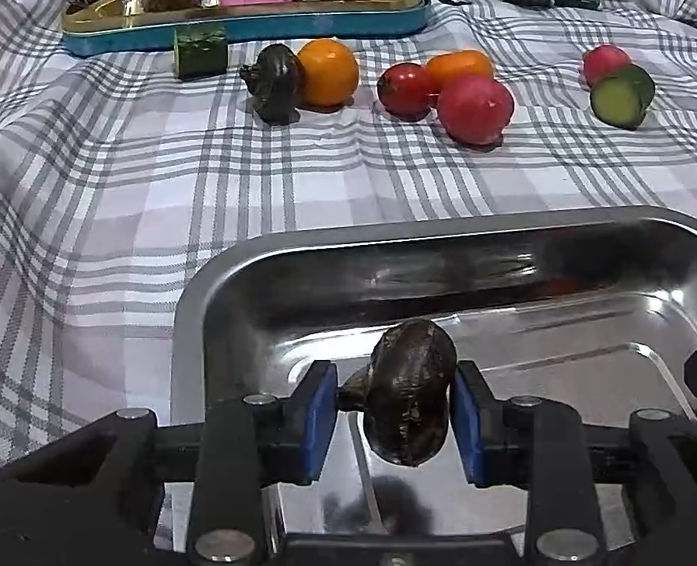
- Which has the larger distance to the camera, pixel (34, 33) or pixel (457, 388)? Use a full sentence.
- Of pixel (34, 33) and pixel (457, 388), the one farther from the camera is pixel (34, 33).
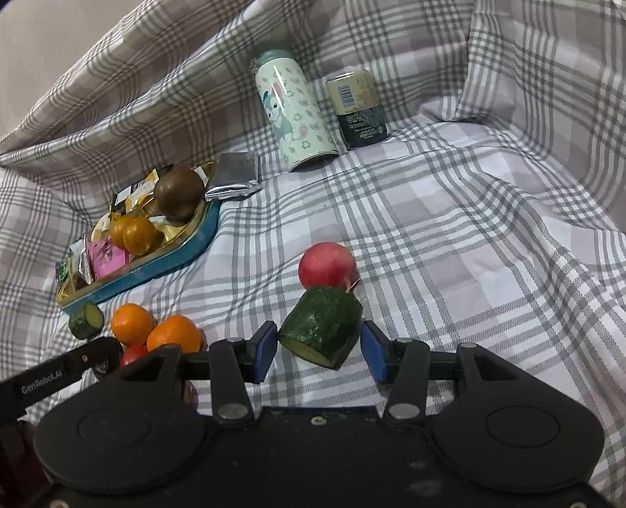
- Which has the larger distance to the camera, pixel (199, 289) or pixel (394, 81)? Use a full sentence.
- Of pixel (199, 289) and pixel (394, 81), the one farther from the camera is pixel (394, 81).
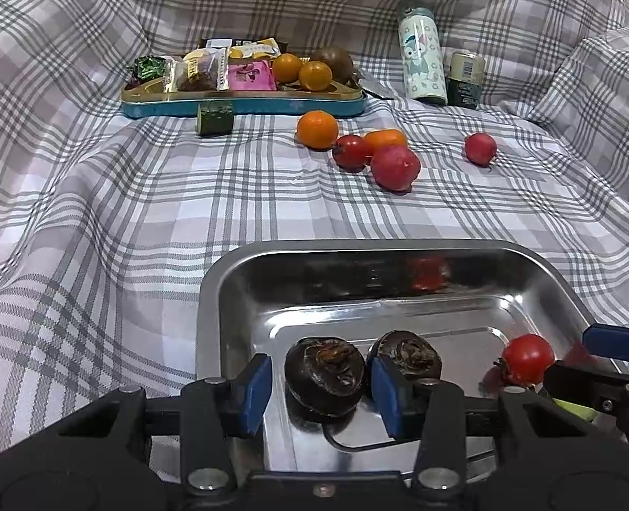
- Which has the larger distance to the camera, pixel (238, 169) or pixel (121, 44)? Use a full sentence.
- Of pixel (238, 169) and pixel (121, 44), the one farther from the camera is pixel (121, 44).
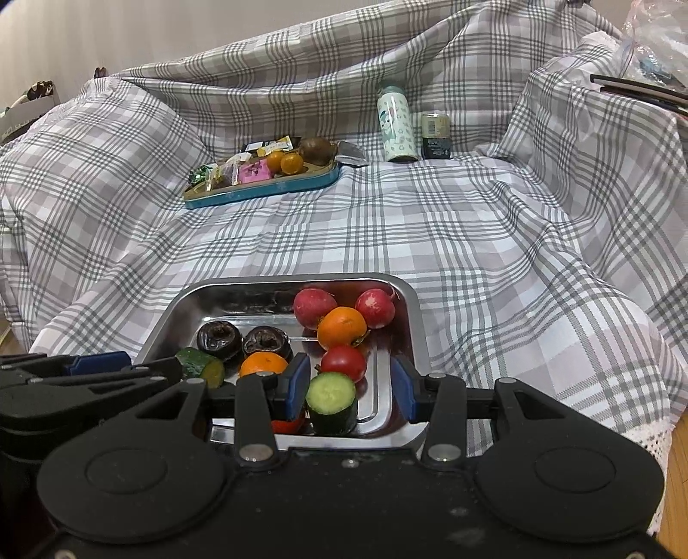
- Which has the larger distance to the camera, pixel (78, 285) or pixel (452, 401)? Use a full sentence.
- Of pixel (78, 285) and pixel (452, 401), the one farther from the camera is pixel (78, 285).
